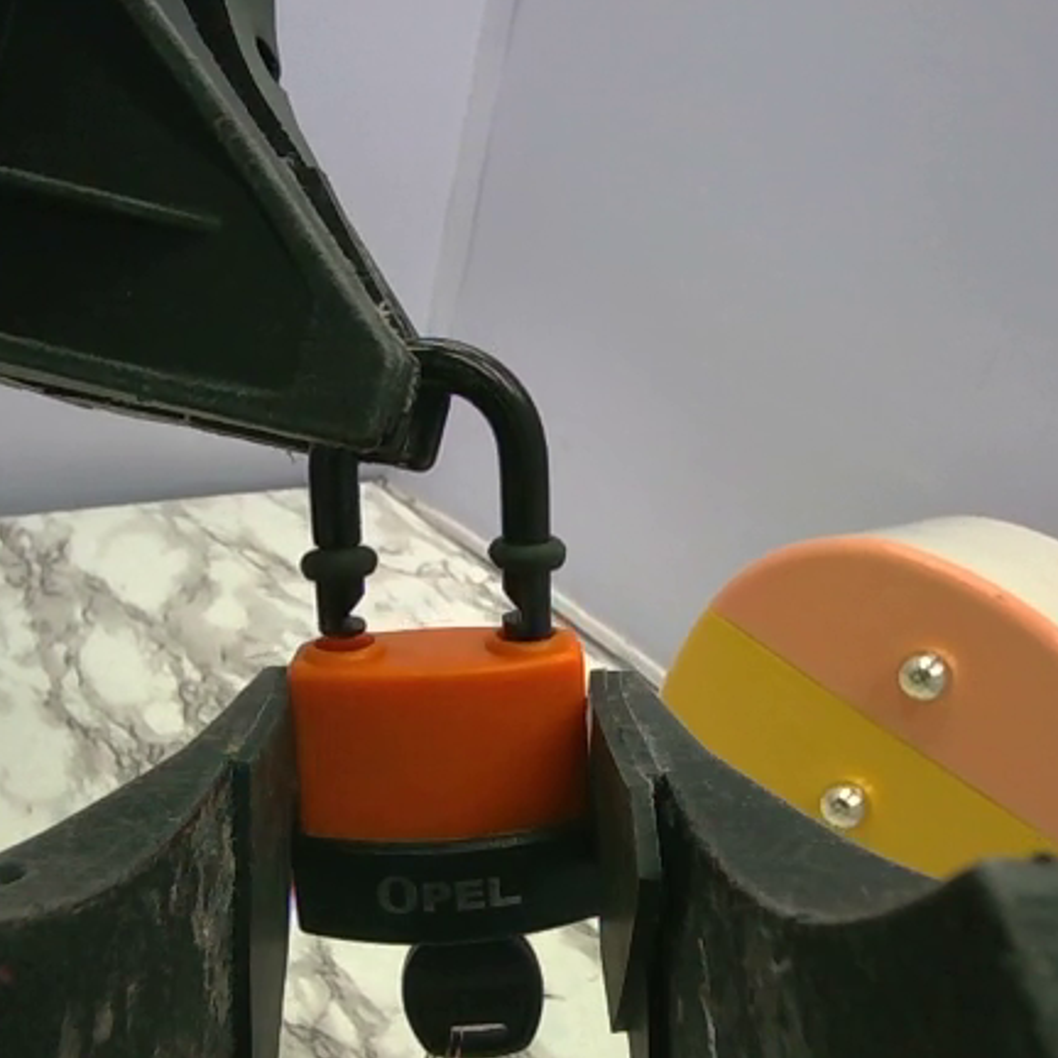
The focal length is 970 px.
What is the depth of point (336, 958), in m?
0.45
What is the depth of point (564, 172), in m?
0.80
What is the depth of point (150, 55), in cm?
12.7
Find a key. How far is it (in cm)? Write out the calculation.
Location: (473, 997)
Edge pixels: (406, 1008), (542, 994)
Size in the image = √((542 - 406)² + (1008 - 994)²) = 137 px
True size ≈ 2.1 cm
Distance = focal length · true size / size in the image = 970 · 2.1 / 137 = 14.9 cm
